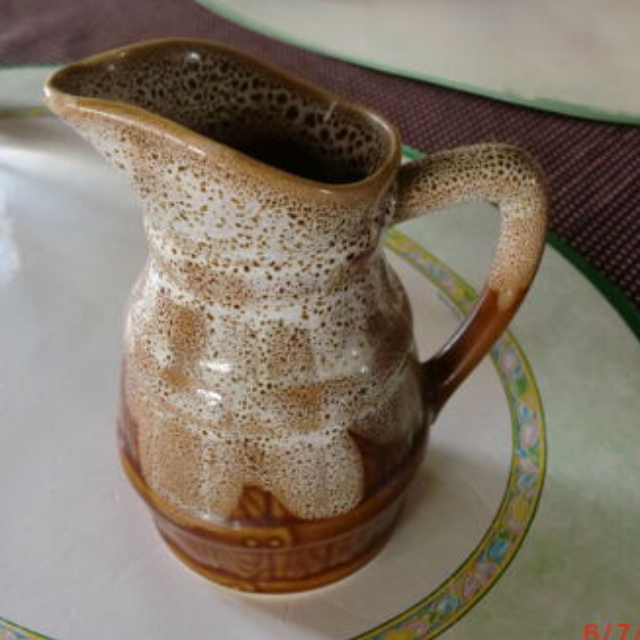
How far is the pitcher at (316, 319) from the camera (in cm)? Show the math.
Opposite edges: (247, 55), (250, 593)
Real size ≈ 13.0 cm
Size in pixels = √((250 − 247)² + (593 − 55)²) = 538 px
Focal length ≈ 950 px
Depth = focal length × real size ÷ size in pixels = 950 × 13.0 ÷ 538 = 23.0 cm
